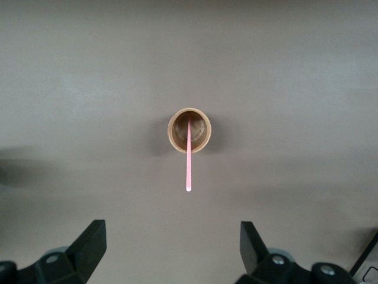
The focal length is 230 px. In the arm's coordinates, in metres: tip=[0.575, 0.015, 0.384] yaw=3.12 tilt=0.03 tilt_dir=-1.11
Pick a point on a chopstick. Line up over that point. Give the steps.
Chopstick: pixel (189, 166)
Where the gripper would land: (186, 153)
Gap right in the image ≈ 0.007 m
Gap up in the image ≈ 0.000 m
Image right, in the arm's axes = (cos(yaw), sin(yaw)) = (cos(3.12), sin(3.12)) = (-1.000, 0.022)
Image up, in the arm's axes = (-sin(yaw), cos(yaw)) = (-0.022, -1.000)
Move = gap right * image right + gap up * image up = 0.007 * (-1.000, 0.022) + 0.000 * (-0.022, -1.000) = (-0.007, 0.000) m
Goal = tip + move = (0.575, 0.015) + (-0.007, 0.000) = (0.568, 0.015) m
Distance to move = sqrt((-0.007)^2 + 0.000^2) = 0.007 m
Lined up before the move (within 0.02 m)? 0.007 < 0.02, so yes
